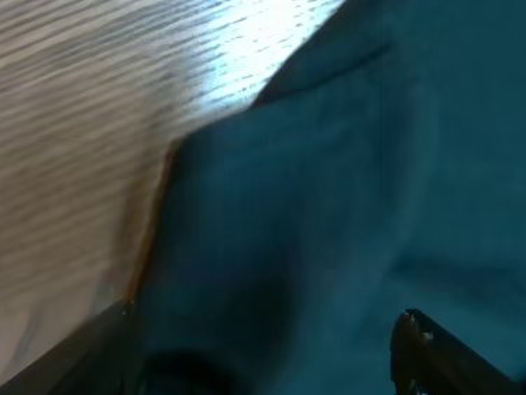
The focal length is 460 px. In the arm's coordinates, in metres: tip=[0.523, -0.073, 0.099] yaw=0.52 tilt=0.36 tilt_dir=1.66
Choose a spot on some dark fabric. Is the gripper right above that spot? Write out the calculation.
Dark fabric: at (459, 174)
Going straight down, the gripper lands at: (234, 221)
Offset right in the image ≈ 0.101 m
Offset up in the image ≈ 0.016 m
Image right, in the arm's axes = (cos(yaw), sin(yaw)) = (cos(0.52), sin(0.52)) = (0.868, 0.497)
Image up, in the arm's axes = (-sin(yaw), cos(yaw)) = (-0.497, 0.868)
Move = offset right × image right + offset up × image up = 0.101 × (0.868, 0.497) + 0.016 × (-0.497, 0.868) = (0.080, 0.064) m
Goal = tip + move = (0.523, -0.073) + (0.080, 0.064) = (0.603, -0.009) m
Length of the move = √(0.080² + 0.064²) = 0.102 m
Lined up (within 0.02 m)? 0.102 ≥ 0.02, so no
